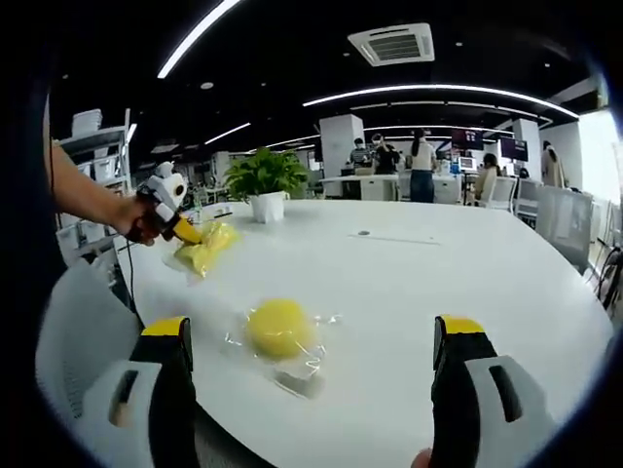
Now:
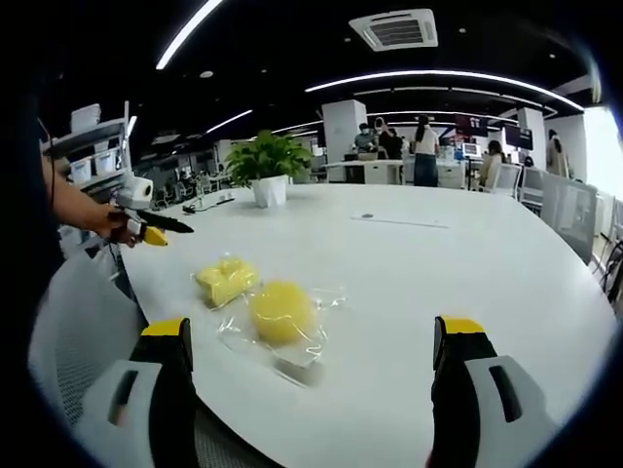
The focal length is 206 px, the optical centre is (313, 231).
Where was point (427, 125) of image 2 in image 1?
[423, 138]
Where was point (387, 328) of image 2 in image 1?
[383, 342]
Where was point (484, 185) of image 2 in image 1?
[479, 199]
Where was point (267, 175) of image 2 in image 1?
[265, 192]
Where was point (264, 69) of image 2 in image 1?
[263, 83]
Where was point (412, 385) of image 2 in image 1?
[407, 396]
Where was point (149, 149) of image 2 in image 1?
[148, 158]
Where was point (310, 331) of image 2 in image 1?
[309, 345]
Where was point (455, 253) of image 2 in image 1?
[449, 268]
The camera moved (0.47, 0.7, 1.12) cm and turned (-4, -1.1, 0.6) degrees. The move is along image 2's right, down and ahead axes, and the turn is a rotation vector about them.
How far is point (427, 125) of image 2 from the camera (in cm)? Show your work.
Same point in image 1: (423, 138)
Lens distortion: too large to triangulate
Depth ≈ 219.1 cm
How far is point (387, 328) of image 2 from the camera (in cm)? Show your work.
Same point in image 1: (383, 342)
Lens distortion: too large to triangulate
Depth ≈ 21.5 cm
